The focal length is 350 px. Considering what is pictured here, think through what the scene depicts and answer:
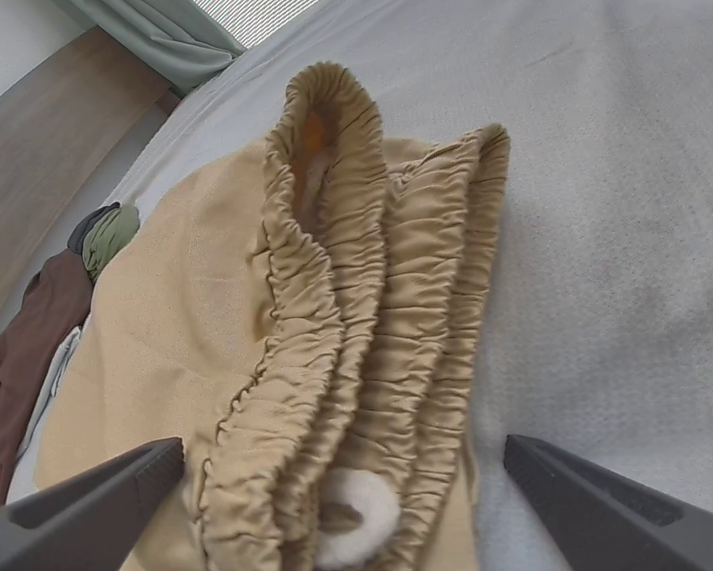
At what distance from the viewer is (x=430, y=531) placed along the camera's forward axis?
0.066 m

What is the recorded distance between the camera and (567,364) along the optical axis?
0.234ft

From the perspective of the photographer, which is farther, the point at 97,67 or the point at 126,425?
the point at 97,67

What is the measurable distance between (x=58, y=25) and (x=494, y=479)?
5.385 feet

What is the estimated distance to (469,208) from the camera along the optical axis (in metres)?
0.092

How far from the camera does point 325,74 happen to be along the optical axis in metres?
0.091

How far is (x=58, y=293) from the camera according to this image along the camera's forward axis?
0.392 metres

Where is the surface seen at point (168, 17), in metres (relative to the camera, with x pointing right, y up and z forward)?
(-0.634, 0.912, 0.892)

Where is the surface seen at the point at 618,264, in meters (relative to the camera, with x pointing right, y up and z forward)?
(0.065, 0.005, 0.074)

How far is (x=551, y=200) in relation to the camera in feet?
0.310

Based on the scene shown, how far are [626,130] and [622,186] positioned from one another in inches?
0.98

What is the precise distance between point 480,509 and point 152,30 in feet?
4.655

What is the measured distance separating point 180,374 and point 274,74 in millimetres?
462

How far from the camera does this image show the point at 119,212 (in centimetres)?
44.4

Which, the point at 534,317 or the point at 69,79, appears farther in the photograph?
the point at 69,79

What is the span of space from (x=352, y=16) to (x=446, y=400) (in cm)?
51.6

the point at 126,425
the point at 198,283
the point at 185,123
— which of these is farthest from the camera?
the point at 185,123

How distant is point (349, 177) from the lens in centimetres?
9.8

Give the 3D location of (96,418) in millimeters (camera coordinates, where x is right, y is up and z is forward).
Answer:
(-120, -63, 132)

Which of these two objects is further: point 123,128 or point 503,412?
point 123,128

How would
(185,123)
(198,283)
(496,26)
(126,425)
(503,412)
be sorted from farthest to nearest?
(185,123) → (496,26) → (198,283) → (126,425) → (503,412)

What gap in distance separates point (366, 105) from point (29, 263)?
1.058 m

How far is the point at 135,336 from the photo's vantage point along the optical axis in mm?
144
